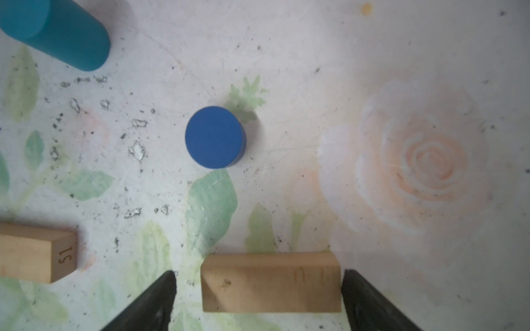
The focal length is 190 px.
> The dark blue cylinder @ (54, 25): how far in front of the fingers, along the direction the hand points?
About 0.045 meters
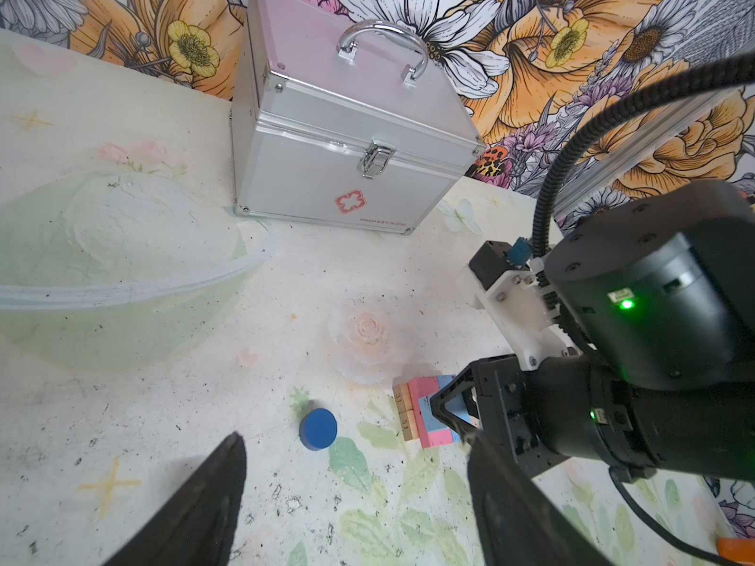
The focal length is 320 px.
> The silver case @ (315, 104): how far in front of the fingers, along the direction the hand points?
About 0.242 meters
